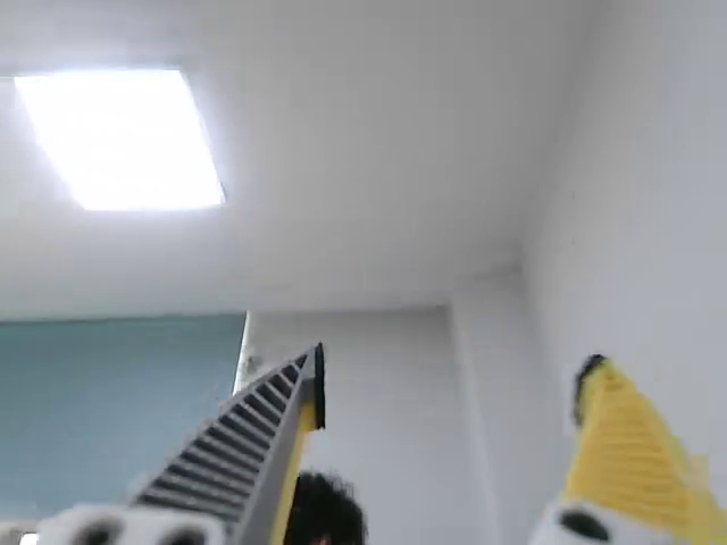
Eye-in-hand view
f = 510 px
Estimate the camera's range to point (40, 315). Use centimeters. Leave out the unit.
169.9

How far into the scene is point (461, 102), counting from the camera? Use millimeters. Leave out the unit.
1115

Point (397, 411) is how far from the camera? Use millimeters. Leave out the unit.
1513

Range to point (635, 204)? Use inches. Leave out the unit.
38.5

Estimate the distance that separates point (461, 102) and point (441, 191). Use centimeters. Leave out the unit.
25.1

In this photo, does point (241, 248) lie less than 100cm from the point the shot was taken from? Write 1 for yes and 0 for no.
0

